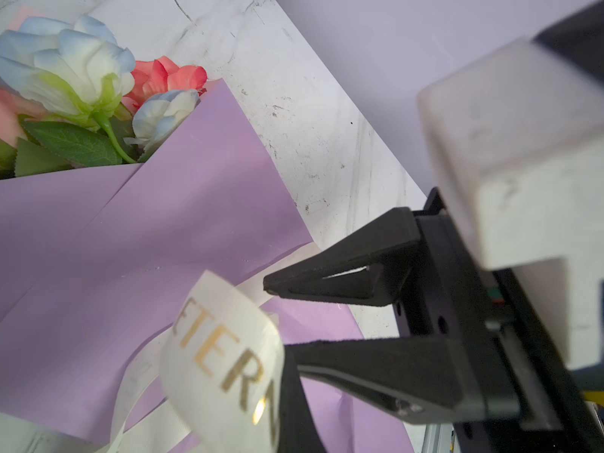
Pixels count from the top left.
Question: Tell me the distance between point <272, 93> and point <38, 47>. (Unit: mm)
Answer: 317 millimeters

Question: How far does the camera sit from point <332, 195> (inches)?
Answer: 16.3 inches

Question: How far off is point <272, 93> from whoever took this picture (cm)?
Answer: 42.1 centimeters

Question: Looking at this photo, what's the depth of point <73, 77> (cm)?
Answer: 15.7 centimeters

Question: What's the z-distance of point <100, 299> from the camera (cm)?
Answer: 16.1 centimeters

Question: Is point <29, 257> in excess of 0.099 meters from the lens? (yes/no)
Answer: Yes

